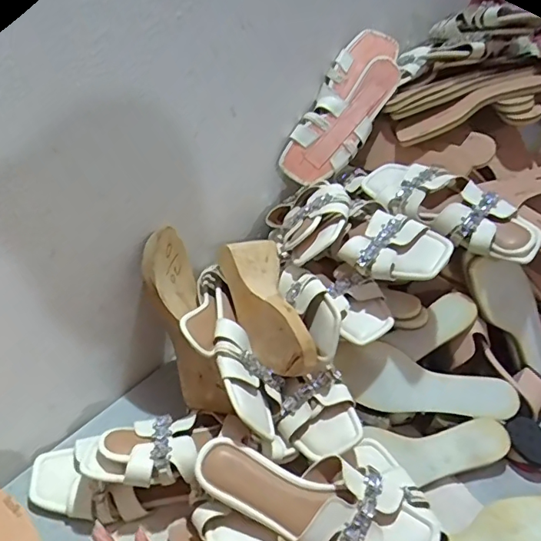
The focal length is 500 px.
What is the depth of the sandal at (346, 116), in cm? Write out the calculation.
Opposite edges: (389, 35), (300, 185)
Real size ≈ 26.4 cm
Size in the image = √((389 − 300)² + (185 − 35)²) = 174 px
Distance from the camera = focal length × real size ÷ size in the image = 500 × 26.4 ÷ 174 = 75.9 cm
